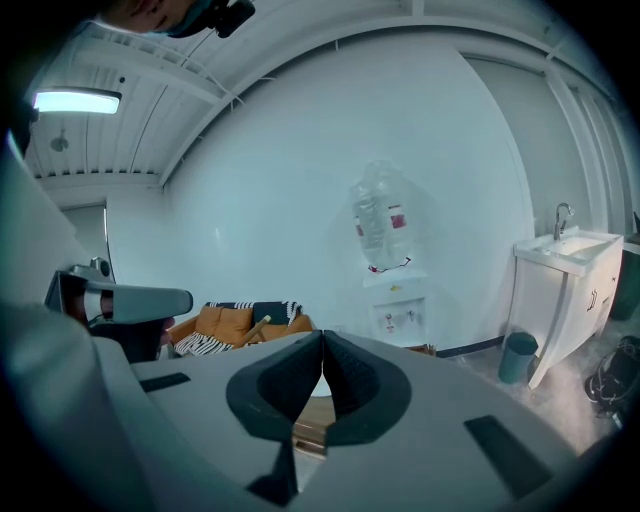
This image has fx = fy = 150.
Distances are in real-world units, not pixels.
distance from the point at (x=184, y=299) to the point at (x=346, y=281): 96.0 cm
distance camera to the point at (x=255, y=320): 127.5 cm
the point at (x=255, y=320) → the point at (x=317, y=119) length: 172.9 cm
